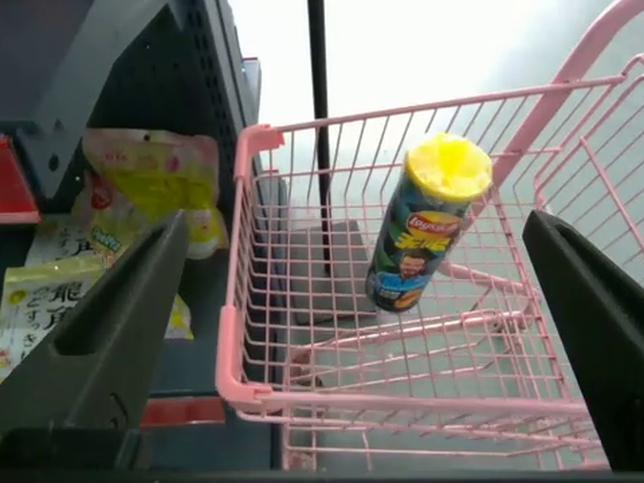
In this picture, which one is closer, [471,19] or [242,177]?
[242,177]

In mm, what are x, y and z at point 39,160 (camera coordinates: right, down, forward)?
(-119, -34, 182)

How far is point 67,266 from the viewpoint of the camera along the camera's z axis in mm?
568

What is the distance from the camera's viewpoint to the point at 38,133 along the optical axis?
0.177 metres

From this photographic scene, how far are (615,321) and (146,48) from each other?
473mm

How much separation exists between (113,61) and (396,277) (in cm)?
28.3

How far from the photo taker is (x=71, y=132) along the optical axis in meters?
0.205

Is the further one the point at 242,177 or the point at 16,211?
the point at 242,177

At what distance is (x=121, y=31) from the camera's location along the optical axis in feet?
0.853

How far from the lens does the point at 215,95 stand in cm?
49.0

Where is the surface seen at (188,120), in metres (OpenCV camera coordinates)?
(-0.157, -0.142, 0.512)

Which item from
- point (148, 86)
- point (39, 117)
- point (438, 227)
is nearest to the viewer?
point (39, 117)

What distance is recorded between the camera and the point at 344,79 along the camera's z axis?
1742mm

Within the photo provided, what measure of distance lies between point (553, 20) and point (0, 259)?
2.229m

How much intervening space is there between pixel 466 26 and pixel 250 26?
96.5cm

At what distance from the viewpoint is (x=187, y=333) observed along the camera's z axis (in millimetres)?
518

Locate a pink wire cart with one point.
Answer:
(294, 281)

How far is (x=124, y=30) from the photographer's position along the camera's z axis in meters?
0.262
